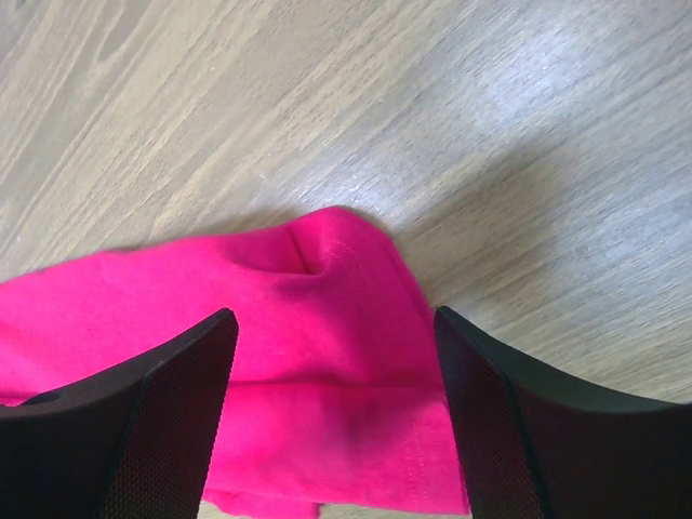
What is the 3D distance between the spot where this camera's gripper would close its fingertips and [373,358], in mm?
48

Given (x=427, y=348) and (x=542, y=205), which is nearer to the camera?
(x=542, y=205)

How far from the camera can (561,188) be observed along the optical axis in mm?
155

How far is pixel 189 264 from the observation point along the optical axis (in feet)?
0.672

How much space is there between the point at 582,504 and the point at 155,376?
8.1cm

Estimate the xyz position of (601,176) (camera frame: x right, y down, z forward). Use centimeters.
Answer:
(8.9, -3.0, 14.9)

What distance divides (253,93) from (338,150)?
0.158 feet

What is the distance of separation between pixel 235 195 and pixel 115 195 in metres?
0.081

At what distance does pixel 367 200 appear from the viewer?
183 millimetres

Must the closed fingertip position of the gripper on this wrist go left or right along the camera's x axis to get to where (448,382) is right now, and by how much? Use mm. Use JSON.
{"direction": "right", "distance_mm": 37}

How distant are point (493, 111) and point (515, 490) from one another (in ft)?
0.417

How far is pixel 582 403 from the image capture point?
6.6cm

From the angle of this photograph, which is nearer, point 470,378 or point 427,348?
point 470,378

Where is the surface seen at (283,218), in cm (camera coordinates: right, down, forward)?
(-3.0, -2.1, 20.1)

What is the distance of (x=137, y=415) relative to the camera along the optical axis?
0.084m

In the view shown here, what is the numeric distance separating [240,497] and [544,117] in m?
0.237

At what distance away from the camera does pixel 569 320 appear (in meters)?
0.165

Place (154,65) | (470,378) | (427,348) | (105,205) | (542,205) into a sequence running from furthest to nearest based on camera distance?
1. (105,205)
2. (154,65)
3. (427,348)
4. (542,205)
5. (470,378)

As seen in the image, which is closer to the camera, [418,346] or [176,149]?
[418,346]

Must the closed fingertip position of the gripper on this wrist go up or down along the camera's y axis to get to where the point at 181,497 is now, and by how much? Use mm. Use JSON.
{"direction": "down", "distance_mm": 38}

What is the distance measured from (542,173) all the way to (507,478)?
112 mm

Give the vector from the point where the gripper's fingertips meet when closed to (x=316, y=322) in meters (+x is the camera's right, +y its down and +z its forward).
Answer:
(-0.009, 0.007, 0.037)

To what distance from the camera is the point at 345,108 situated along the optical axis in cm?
17.7

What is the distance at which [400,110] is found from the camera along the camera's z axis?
6.65 inches

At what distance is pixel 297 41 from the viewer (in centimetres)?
17.7

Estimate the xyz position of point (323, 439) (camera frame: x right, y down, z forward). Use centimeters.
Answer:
(-1.1, 8.2, 19.8)

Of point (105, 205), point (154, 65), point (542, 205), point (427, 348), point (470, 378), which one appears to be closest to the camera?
point (470, 378)
